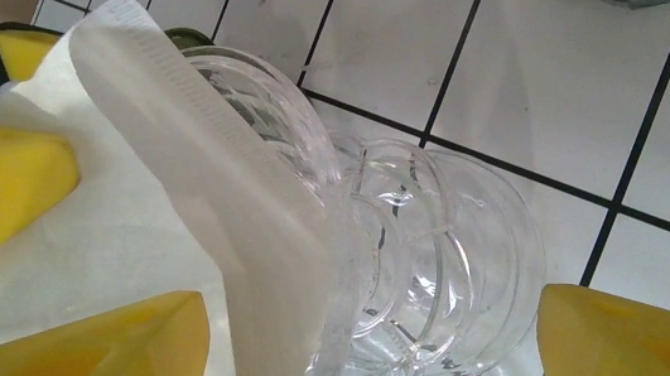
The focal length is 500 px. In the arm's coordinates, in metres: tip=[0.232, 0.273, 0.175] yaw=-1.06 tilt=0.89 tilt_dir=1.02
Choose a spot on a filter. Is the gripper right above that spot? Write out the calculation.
Filter: pixel (196, 187)
Where the gripper would land: (554, 288)
Error right in the image ≈ -0.034 m
Error up in the image ≈ 0.026 m
Image right, in the arm's axes = (cos(yaw), sin(yaw)) = (cos(-1.06), sin(-1.06)) = (0.489, -0.872)
Image up, in the arm's axes = (-sin(yaw), cos(yaw)) = (0.872, 0.489)
Move = error right * image right + error up * image up = -0.034 * (0.489, -0.872) + 0.026 * (0.872, 0.489) = (0.006, 0.042) m
New position = tip + move = (0.232, 0.273) + (0.006, 0.042) = (0.238, 0.315) m
Length of the move = sqrt(0.006^2 + 0.042^2) = 0.042 m
Lined up (within 0.02 m)? 0.042 >= 0.02, so no
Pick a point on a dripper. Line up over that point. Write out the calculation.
Dripper: pixel (459, 237)
Where the gripper would land: (554, 288)
Error right in the image ≈ -0.043 m
Error up in the image ≈ 0.025 m
Image right, in the arm's axes = (cos(yaw), sin(yaw)) = (cos(-1.06), sin(-1.06)) = (0.489, -0.872)
Image up, in the arm's axes = (-sin(yaw), cos(yaw)) = (0.872, 0.489)
Move = error right * image right + error up * image up = -0.043 * (0.489, -0.872) + 0.025 * (0.872, 0.489) = (0.001, 0.050) m
New position = tip + move = (0.232, 0.273) + (0.001, 0.050) = (0.233, 0.323) m
Length of the move = sqrt(0.001^2 + 0.050^2) = 0.050 m
Lined up before moving (within 0.02 m)? 0.050 >= 0.02, so no
